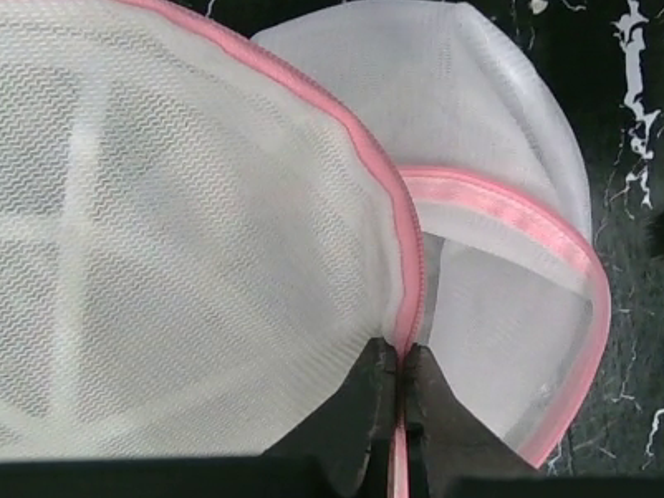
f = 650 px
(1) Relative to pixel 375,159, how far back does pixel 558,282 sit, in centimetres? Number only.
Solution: 10.2
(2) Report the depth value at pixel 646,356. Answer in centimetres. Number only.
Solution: 25.9
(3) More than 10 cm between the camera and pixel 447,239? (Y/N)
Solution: Y.
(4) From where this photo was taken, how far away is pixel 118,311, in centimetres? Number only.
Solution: 14.6
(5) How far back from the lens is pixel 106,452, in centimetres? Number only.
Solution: 15.4
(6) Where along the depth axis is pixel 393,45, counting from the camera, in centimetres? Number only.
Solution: 24.3
